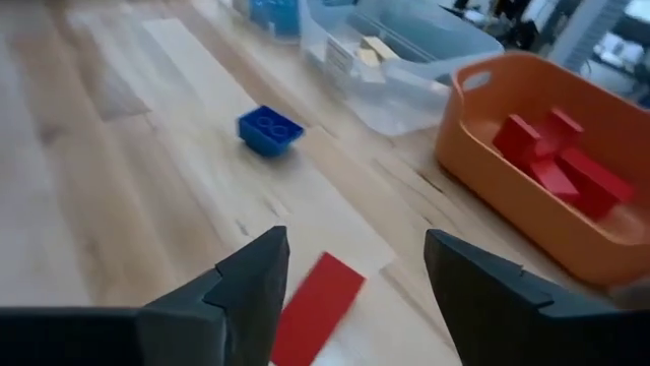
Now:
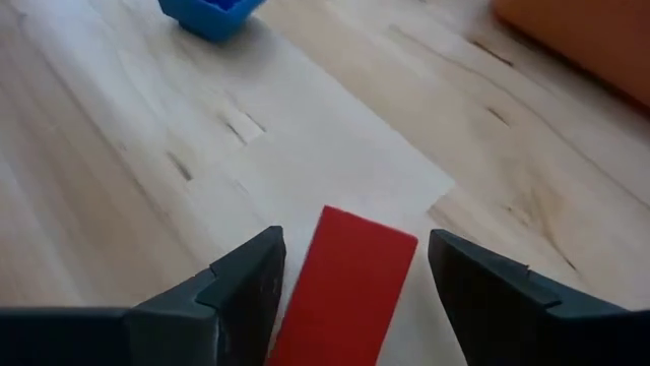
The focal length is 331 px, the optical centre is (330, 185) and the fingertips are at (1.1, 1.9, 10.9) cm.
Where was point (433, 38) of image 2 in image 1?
[397, 170]
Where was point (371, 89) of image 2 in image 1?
[356, 196]
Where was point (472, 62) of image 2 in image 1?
[419, 187]
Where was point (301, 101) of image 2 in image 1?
[314, 198]
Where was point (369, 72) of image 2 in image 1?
[356, 186]
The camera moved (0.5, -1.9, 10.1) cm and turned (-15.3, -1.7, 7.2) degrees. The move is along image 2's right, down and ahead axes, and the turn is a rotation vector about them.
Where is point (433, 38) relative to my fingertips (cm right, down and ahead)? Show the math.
Same point in image 1: (397, 170)
Lens distortion: small
Without the rotation = (397, 170) rotated by (15.3, 1.7, -7.2) degrees = (403, 68)
Parallax in x = 403 − 433 = -30 px
Pixels from centre = 403 − 330 = 73 px
Depth = (focal length × move right − pixels from centre × move ahead) / parallax = (331 × 0.5 − 73 × 10.1) / (-30) = (165.5 − 737.3) / (-30) = -571.8 / (-30) = 19.1 cm
Right of the camera = (x − centre x) × depth / focal length = (433 − 330) × 19.1 / 331 = 5.9 cm
Down from the camera = (y − centre y) × depth / focal length = (38 − 185) × 19.1 / 331 = -8.5 cm
Offset = (right, down, depth) − fingertips = (5.9, -8.5, 19.1) − (1.1, 1.9, 10.9) = (4.8, -10.4, 8.2) cm
Would the fingertips close on that exact spot? no
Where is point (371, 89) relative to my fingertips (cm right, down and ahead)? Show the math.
Same point in image 1: (356, 196)
Lens distortion: small, but the shift is too small to rely on once the turn is undone
Depth ≈ 16.0 cm
Right of the camera = (x − centre x) × depth / focal length = (371 − 330) × 16.0 / 331 = 2.0 cm
Down from the camera = (y − centre y) × depth / focal length = (89 − 185) × 16.0 / 331 = -4.6 cm
Offset = (right, down, depth) − fingertips = (2.0, -4.6, 16.0) − (1.1, 1.9, 10.9) = (0.9, -6.5, 5.1) cm
Would the fingertips close on that exact spot? no
